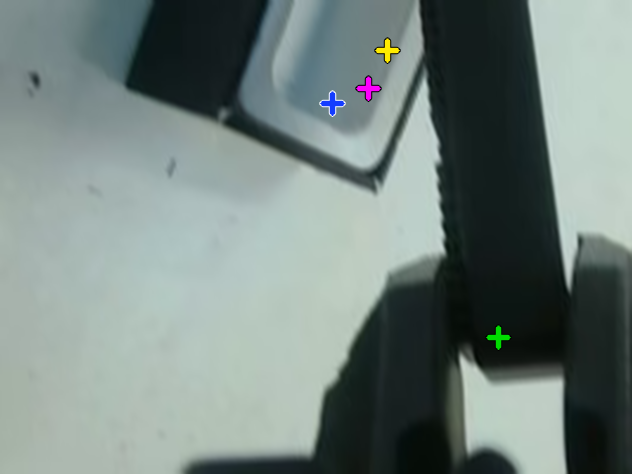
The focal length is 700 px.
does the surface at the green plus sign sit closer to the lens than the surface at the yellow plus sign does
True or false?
True.
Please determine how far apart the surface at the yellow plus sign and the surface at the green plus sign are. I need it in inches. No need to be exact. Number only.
3
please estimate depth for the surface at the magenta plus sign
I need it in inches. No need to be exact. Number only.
6
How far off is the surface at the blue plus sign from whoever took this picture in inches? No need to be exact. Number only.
6
